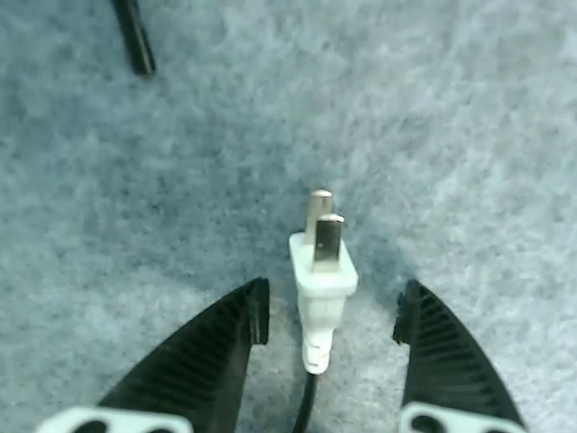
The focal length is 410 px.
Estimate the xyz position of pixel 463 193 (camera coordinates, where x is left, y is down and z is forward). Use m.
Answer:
(-0.042, -0.006, 0.103)

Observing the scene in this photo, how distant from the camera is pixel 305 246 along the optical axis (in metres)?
0.103

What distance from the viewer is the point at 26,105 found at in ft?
0.320

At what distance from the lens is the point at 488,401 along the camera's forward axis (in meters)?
0.079

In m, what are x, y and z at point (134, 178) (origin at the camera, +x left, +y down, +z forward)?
(0.042, -0.010, 0.104)

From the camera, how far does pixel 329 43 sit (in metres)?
0.090

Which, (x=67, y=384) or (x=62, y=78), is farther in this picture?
(x=67, y=384)

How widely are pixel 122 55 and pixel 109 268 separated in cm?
5.7

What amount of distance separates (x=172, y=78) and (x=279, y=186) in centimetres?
3.6

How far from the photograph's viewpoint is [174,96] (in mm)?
96

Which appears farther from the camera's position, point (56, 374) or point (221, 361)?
point (56, 374)

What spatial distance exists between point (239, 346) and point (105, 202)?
0.168 ft

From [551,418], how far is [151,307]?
0.131 m

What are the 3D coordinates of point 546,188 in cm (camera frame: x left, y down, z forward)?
(-6.2, -0.7, 10.2)

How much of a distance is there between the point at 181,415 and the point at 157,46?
0.078m

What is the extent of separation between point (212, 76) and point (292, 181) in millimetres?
31

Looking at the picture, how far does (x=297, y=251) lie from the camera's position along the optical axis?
0.103m

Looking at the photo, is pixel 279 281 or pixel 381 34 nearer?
pixel 381 34

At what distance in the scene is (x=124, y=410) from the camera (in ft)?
0.256

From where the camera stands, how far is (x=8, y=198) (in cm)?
10.7

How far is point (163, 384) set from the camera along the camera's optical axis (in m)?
0.084
